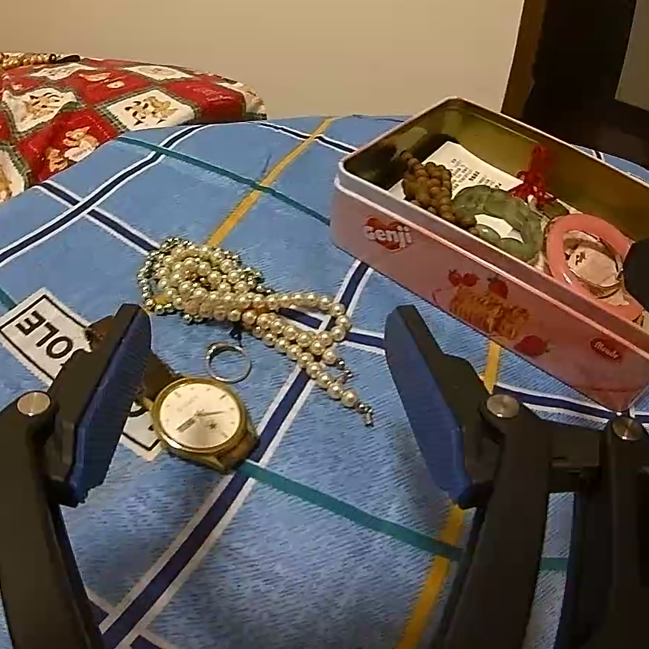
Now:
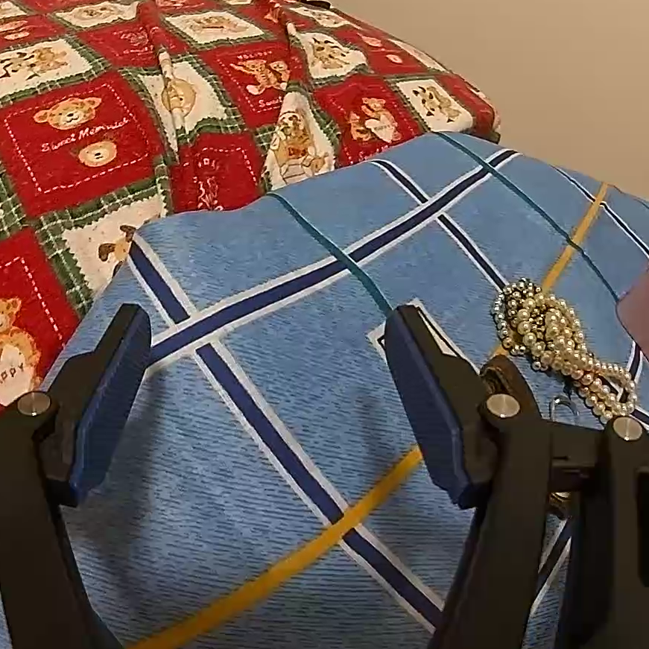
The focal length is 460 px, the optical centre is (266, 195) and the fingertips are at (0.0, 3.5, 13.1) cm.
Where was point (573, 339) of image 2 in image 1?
[226, 281]
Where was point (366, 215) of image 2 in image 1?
[7, 233]
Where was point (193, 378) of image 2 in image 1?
out of view
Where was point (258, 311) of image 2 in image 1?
out of view
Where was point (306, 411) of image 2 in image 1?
out of view
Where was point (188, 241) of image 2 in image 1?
out of view
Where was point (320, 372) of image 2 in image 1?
out of view
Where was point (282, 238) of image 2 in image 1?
out of view
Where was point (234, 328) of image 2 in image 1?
out of view
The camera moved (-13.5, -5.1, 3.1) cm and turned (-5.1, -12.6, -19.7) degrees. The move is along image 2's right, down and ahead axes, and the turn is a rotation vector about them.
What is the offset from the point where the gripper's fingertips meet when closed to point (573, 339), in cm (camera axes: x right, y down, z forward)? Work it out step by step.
Same point in image 1: (226, 281)
Lens distortion: too large to triangulate
Depth ≈ 18.4 cm
Right of the camera ≈ 15.3 cm
Down from the camera ≈ 7.2 cm
Offset = (right, down, depth) − fingertips = (15.3, 7.2, 18.4) − (0.0, 3.5, 13.1) = (15.3, 3.7, 5.3) cm
Between the fingers? no
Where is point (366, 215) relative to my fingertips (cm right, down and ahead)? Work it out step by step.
Same point in image 1: (7, 233)
Lens distortion: too large to triangulate
Depth ≈ 22.3 cm
Right of the camera = (x − centre x) × depth / focal length = (366 − 266) × 22.3 / 460 = 4.8 cm
Down from the camera = (y − centre y) × depth / focal length = (215 − 195) × 22.3 / 460 = 1.0 cm
Offset = (right, down, depth) − fingertips = (4.8, 1.0, 22.3) − (0.0, 3.5, 13.1) = (4.8, -2.5, 9.2) cm
Between the fingers? no
